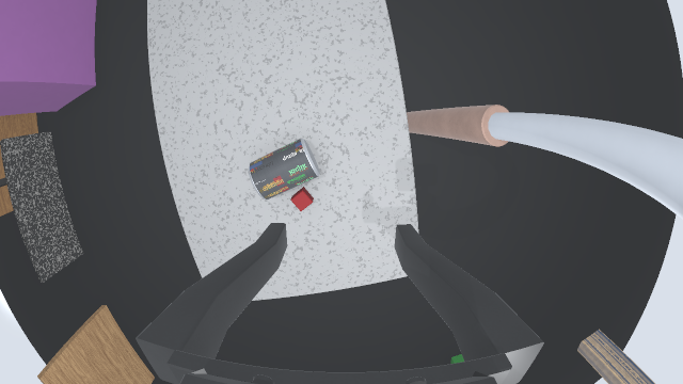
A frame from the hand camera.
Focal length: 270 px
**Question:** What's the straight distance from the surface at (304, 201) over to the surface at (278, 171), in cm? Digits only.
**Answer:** 9

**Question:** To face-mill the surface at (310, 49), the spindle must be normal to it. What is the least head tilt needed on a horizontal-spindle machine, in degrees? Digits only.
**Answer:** 90

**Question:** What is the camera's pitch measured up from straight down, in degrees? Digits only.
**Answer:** 15

